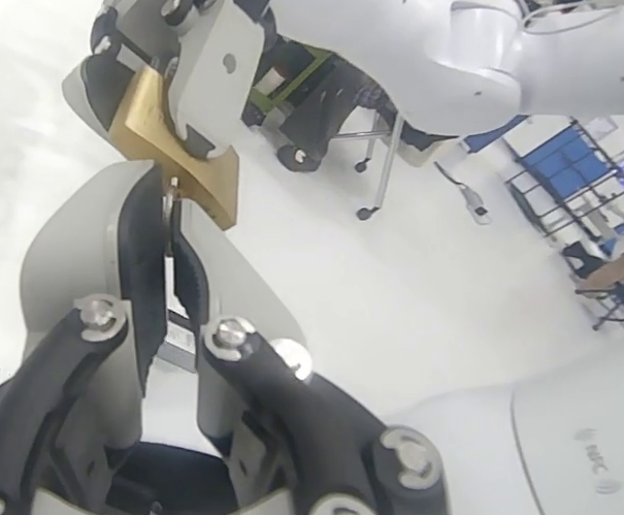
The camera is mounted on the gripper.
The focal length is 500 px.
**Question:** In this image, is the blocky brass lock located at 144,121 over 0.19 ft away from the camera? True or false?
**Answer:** True

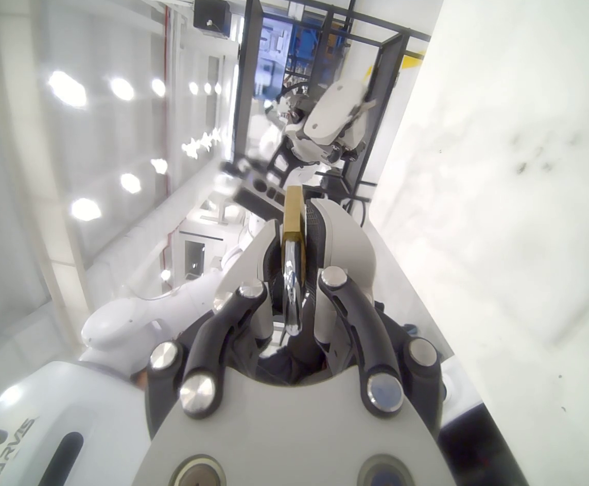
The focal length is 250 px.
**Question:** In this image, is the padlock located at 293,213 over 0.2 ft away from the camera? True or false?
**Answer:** True

